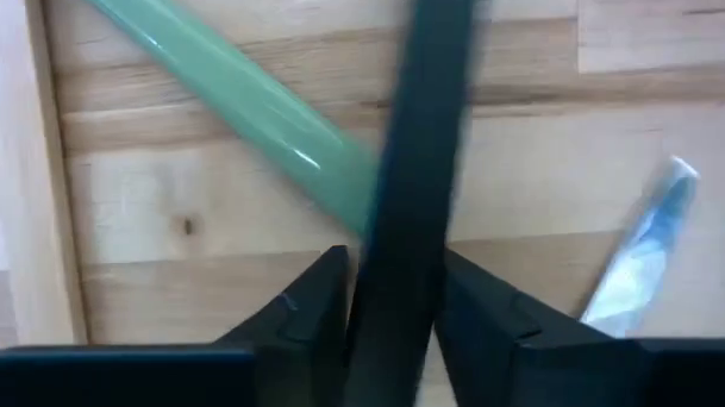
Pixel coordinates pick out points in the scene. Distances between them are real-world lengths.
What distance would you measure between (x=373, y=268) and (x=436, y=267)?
0.015 metres

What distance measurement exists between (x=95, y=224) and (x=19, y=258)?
0.027m

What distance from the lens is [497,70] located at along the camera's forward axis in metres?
0.100

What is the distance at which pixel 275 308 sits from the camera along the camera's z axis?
68 mm

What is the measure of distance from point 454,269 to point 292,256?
1.80 inches

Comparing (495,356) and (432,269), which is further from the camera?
(432,269)

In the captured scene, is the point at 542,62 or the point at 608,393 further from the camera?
the point at 542,62

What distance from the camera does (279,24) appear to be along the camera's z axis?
0.099 meters

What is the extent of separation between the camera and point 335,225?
4.22 inches

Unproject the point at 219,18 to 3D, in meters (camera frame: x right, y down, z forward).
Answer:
(-0.037, -0.048, 0.099)

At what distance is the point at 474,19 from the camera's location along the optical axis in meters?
0.091

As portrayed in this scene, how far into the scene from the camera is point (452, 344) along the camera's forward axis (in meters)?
0.085

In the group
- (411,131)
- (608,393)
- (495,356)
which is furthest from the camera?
(411,131)

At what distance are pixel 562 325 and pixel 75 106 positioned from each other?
12.6 centimetres

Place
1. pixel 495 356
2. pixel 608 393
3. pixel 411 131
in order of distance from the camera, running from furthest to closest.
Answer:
1. pixel 411 131
2. pixel 495 356
3. pixel 608 393

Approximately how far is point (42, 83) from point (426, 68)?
0.101m

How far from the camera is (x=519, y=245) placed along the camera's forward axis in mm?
107

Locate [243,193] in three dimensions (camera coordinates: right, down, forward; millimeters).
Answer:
(-33, -3, 106)

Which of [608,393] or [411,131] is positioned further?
[411,131]

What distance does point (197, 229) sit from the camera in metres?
0.109

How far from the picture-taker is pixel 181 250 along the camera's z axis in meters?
0.109

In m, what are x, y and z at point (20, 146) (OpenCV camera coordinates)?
(-0.096, -0.016, 0.105)

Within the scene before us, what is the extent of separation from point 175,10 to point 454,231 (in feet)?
0.302
